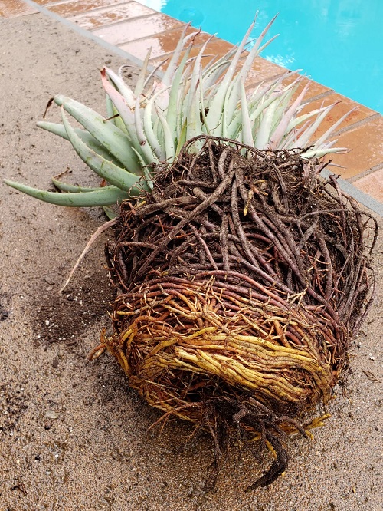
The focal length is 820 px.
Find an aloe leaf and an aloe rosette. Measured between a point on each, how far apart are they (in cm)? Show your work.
Aloe leaf: pixel (226, 83), depth ≈ 104.9 cm
Aloe rosette: pixel (179, 120), depth ≈ 105.4 cm
Gap across the image ≈ 7.6 cm
Depth gap = 105.4 − 104.9 = 0.5 cm
Straight-line distance = √(gap across the image² + depth gap²) = √(7.6² + 0.5²) = 7.6 cm
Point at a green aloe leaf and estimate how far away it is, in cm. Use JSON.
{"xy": [73, 198], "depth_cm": 108.2}
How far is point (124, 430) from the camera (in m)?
0.972
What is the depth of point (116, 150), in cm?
109.5
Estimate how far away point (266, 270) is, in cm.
86.9
